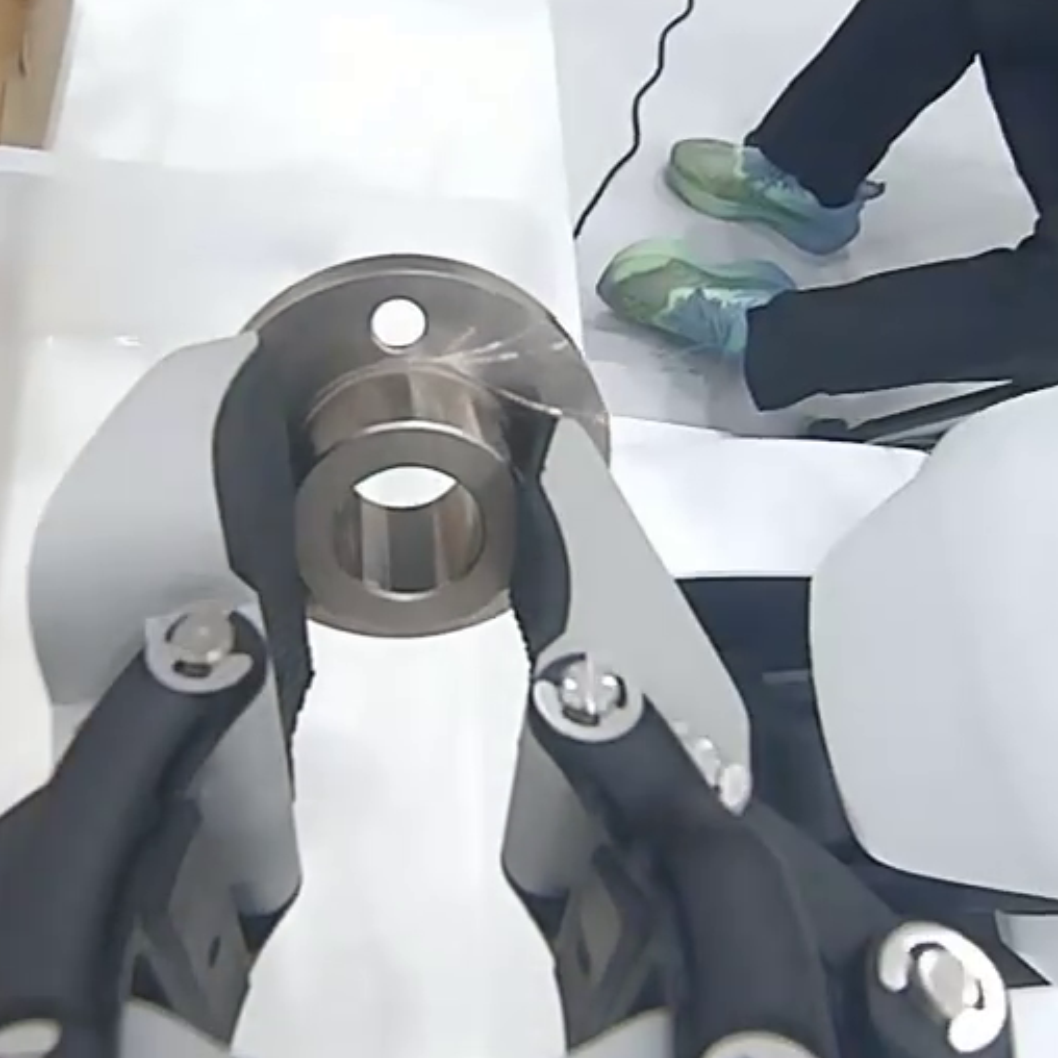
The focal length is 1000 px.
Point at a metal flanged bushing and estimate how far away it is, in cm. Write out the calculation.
Location: (423, 386)
Endpoints: (405, 255), (478, 621)
Size in pixels = √((478 - 405)² + (621 - 255)²) = 373 px
True size ≈ 5.0 cm
Depth = focal length × true size / size in pixels = 1000 × 5.0 / 373 = 13.4 cm
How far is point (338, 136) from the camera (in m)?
0.462
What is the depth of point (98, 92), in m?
0.441
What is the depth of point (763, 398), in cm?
119.2
